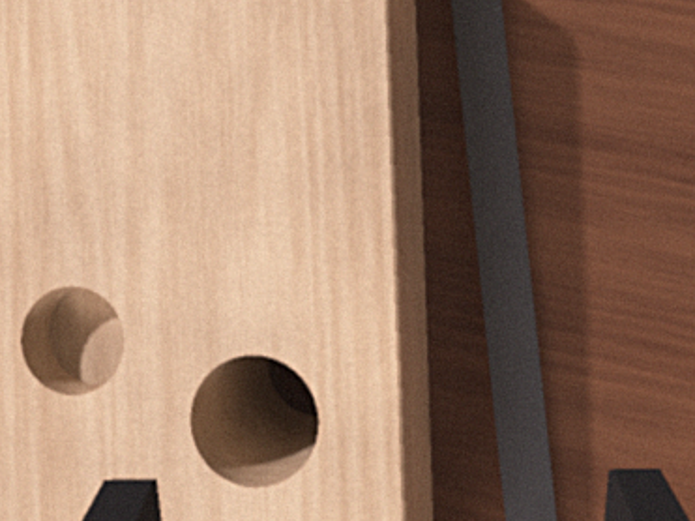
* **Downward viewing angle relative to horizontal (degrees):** 79 deg
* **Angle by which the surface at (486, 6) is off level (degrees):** 0 deg
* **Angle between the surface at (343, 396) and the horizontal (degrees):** 0 deg
